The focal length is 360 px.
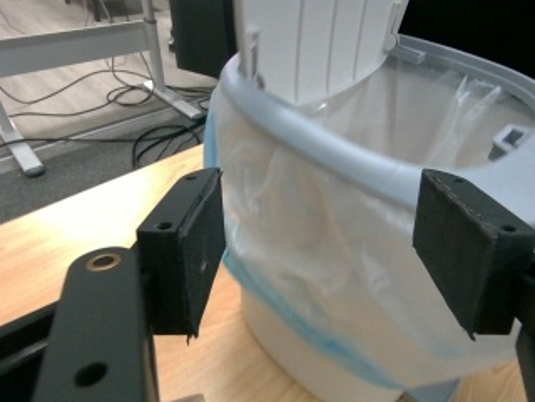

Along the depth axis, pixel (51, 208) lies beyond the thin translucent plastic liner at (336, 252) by 30.8cm.
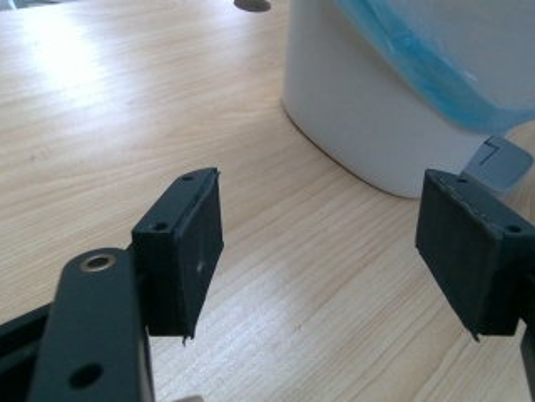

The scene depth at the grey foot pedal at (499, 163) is 26.2cm.
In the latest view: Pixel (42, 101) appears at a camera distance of 31.2cm.
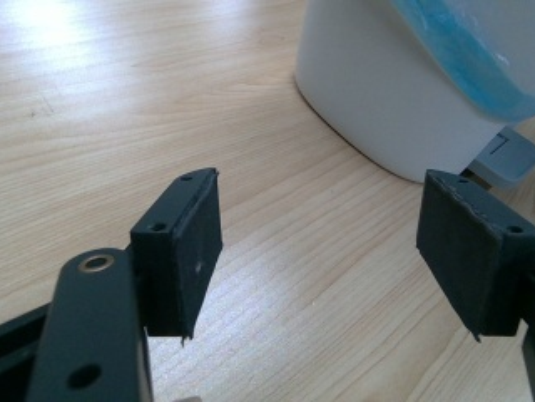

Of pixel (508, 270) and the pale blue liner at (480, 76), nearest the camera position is pixel (508, 270).
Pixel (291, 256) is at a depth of 21.6cm.
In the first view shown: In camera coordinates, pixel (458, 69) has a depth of 25.8cm.
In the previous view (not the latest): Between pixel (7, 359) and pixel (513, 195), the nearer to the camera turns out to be pixel (7, 359).
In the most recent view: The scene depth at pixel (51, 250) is 19.7cm.
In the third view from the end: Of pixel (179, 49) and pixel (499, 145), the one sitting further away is pixel (179, 49).
